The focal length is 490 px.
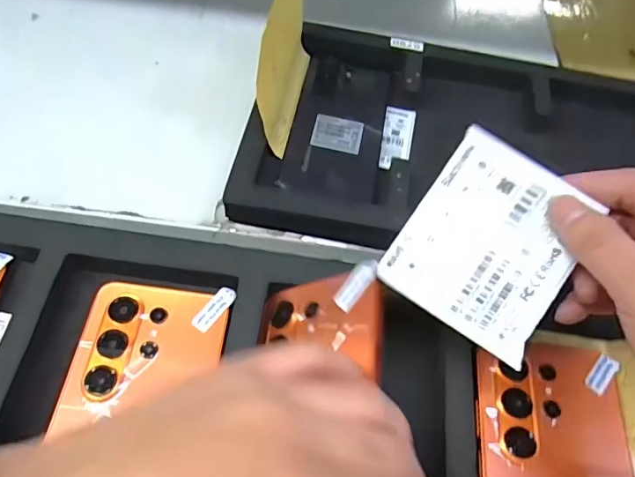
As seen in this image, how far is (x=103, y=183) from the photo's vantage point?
396 millimetres

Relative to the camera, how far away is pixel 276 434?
0.147m

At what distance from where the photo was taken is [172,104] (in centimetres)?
44.3

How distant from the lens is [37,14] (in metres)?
0.489

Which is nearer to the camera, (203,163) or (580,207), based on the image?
(580,207)

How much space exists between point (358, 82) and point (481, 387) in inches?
11.52

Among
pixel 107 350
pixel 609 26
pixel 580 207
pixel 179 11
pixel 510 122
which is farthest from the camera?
pixel 609 26

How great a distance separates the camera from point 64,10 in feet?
1.639

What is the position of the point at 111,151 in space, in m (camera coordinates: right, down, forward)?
(-0.176, -0.074, 0.412)

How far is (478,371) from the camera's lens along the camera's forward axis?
0.276 metres

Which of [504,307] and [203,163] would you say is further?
[203,163]

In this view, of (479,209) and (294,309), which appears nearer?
(479,209)

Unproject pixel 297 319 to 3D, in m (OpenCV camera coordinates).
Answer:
(-0.011, 0.043, 0.262)

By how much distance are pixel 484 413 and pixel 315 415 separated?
0.478 feet

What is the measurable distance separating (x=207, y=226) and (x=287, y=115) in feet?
0.409

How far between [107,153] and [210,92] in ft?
0.364

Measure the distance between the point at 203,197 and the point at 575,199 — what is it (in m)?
0.268

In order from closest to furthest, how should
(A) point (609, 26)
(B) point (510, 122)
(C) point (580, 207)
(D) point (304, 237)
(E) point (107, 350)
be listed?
(C) point (580, 207) < (E) point (107, 350) < (D) point (304, 237) < (B) point (510, 122) < (A) point (609, 26)

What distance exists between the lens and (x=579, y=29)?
1.961 feet

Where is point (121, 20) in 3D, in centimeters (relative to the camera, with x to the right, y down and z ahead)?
(-20.2, -22.3, 49.8)

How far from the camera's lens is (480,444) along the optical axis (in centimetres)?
25.9

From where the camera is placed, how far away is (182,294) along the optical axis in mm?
287

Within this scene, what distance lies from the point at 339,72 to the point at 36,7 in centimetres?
32.2
